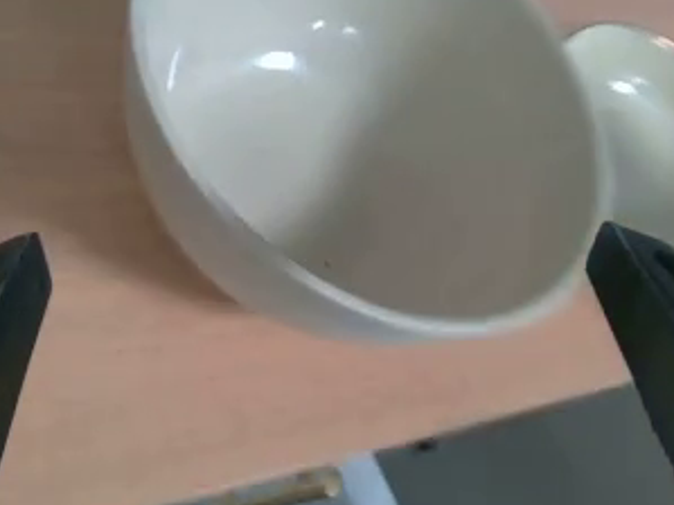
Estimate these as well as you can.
[INFO] measured depth of the spot at (600, 158): 8.8 in
[INFO] the spot at (10, 183) depth (from camera): 8.0 in
[INFO] the spot at (449, 149) depth value: 10.0 in
[INFO] depth at the spot at (339, 373): 9.1 in
[INFO] the spot at (406, 98) camera range: 10.2 in
